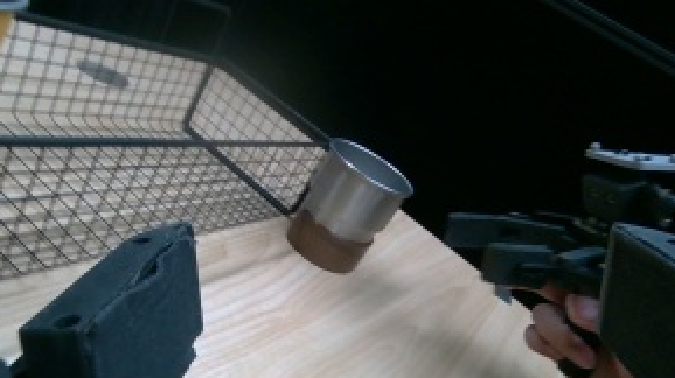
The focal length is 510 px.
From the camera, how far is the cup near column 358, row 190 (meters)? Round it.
0.38 m
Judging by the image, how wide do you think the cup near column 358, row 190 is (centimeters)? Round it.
6 cm
